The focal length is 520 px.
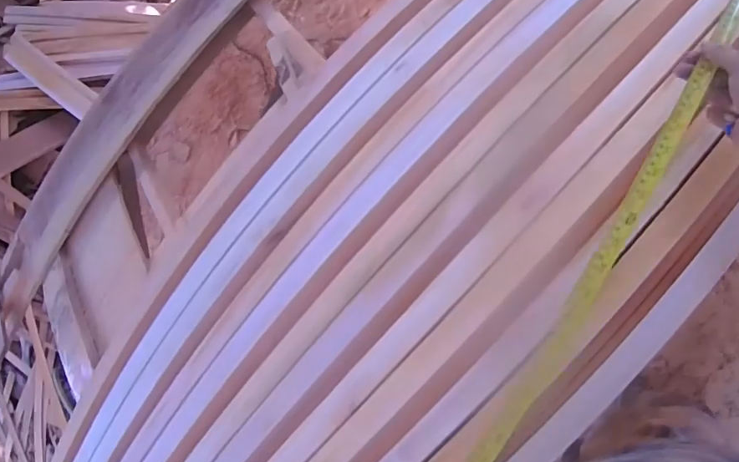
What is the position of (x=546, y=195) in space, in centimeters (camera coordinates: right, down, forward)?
(18.4, -3.6, 51.3)

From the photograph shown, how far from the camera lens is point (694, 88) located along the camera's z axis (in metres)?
0.401

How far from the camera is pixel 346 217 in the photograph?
2.033 feet

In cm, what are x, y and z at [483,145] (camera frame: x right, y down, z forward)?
(12.7, -9.6, 56.2)

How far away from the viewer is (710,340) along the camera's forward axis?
1148 millimetres

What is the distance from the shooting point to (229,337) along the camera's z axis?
2.189ft

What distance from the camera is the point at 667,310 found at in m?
0.435

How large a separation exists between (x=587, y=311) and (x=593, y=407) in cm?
9.9

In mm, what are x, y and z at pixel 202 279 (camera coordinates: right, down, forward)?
(-243, 71, 708)

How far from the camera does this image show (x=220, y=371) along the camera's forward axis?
66.4 cm

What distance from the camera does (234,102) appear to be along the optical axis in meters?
2.034

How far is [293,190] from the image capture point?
663mm

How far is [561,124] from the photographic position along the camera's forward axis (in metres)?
0.525
